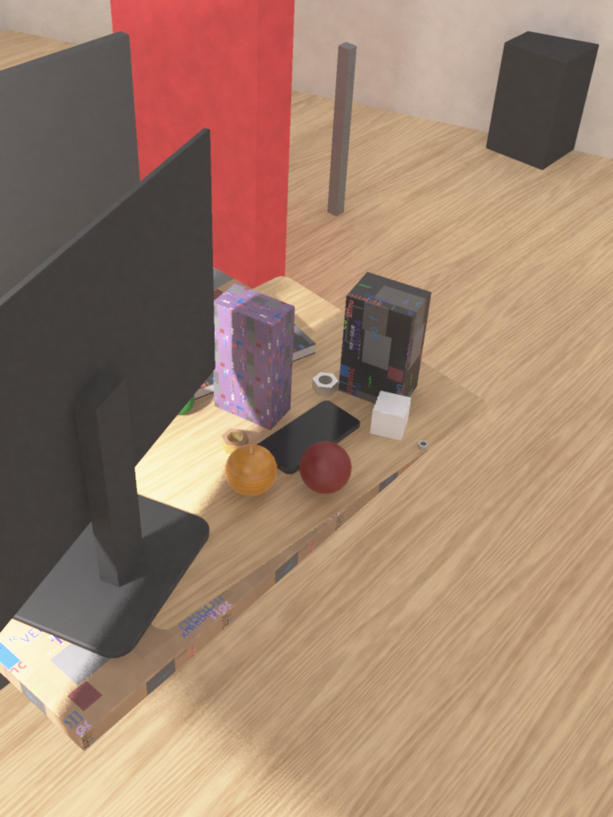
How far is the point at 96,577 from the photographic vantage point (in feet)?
3.696

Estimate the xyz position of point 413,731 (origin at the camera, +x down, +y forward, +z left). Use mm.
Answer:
(667, 2023, -220)

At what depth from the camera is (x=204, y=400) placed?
1.383 m

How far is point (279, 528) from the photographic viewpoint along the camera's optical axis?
1208 mm

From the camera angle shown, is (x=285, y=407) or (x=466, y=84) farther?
(x=466, y=84)

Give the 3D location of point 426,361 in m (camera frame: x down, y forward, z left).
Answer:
(-0.143, 2.956, -0.363)

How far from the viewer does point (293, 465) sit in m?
1.280

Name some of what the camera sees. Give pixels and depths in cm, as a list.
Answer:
- monitor [80,416]: 95.4 cm
- ball [325,467]: 121.1 cm

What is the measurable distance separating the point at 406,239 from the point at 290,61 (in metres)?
0.970

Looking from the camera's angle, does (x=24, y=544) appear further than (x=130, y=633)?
No

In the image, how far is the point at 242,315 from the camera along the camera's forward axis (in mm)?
1241

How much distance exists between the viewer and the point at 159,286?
1046mm

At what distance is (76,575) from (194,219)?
1.405ft

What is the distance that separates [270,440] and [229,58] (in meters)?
1.636

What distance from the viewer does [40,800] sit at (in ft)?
6.158

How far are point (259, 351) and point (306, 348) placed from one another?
20.6 centimetres

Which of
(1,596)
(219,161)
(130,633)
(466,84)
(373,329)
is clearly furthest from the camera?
(466,84)

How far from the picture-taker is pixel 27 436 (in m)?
0.888
